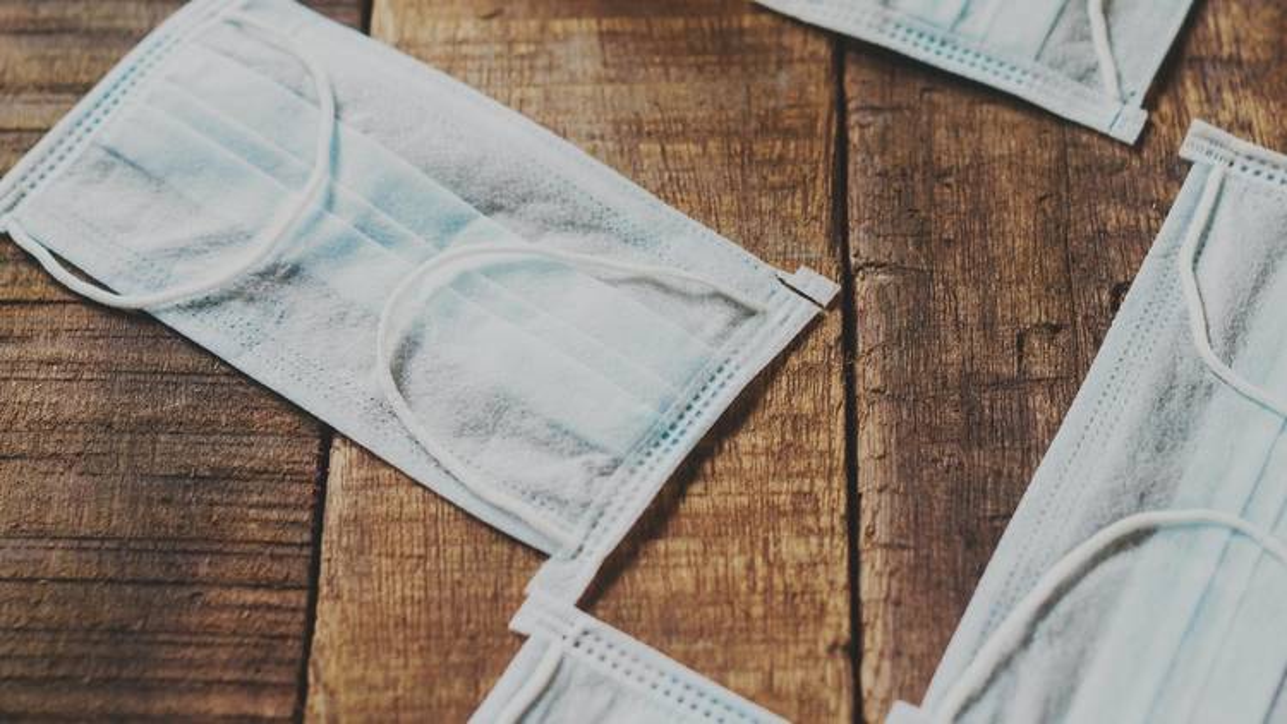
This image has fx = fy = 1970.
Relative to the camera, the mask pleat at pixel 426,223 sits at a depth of 51.6 centimeters.
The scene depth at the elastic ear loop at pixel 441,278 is 50.6 centimeters.
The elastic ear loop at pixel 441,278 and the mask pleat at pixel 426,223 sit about 1.8 centimeters from each other.
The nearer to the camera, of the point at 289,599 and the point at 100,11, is the point at 289,599.
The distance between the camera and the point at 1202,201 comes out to 51.1 centimeters.
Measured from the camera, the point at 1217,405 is 48.4 centimeters away.
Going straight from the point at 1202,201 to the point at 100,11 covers 30.7 centimeters.
